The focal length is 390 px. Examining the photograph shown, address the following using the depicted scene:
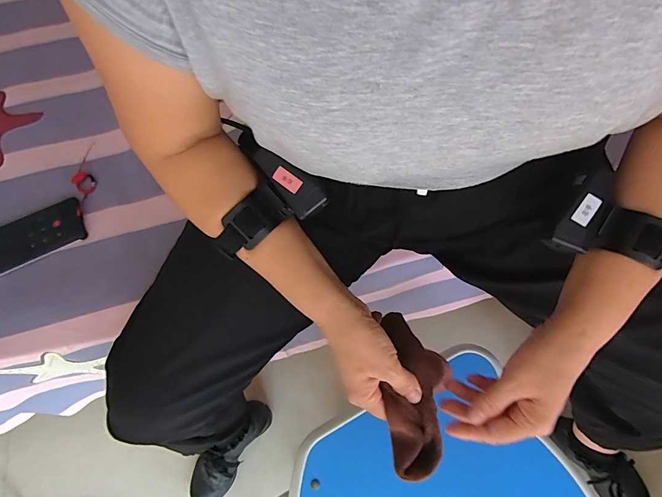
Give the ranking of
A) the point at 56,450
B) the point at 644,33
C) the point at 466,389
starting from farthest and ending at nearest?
the point at 56,450, the point at 466,389, the point at 644,33

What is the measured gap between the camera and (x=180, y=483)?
804 millimetres

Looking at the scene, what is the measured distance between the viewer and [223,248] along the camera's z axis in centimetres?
33.9

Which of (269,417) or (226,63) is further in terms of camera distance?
(269,417)

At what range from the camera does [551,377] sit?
29.8 cm

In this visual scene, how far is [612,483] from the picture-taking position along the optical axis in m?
0.674

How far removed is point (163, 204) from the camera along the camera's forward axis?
55.0 centimetres

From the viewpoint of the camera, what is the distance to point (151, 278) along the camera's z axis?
0.500m

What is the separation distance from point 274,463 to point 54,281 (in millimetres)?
563

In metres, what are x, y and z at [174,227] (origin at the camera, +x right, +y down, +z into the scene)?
(-0.209, -0.028, 0.525)

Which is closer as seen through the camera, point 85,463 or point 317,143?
point 317,143

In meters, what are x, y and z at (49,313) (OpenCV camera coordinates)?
(-0.345, 0.080, 0.484)

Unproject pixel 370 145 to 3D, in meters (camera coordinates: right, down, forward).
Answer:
(0.025, -0.064, 0.242)

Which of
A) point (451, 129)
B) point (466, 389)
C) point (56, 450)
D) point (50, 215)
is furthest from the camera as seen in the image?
point (56, 450)

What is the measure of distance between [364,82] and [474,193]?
16.7 cm

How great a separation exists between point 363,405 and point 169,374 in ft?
0.651

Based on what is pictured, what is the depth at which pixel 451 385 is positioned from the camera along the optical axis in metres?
0.367

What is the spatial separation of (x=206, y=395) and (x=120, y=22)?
0.343 meters

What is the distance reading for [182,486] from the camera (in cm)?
80.4

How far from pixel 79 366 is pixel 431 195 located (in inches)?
20.22

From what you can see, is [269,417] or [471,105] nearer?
[471,105]

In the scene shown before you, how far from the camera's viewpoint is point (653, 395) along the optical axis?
0.419 m

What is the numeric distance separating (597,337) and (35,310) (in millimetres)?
600
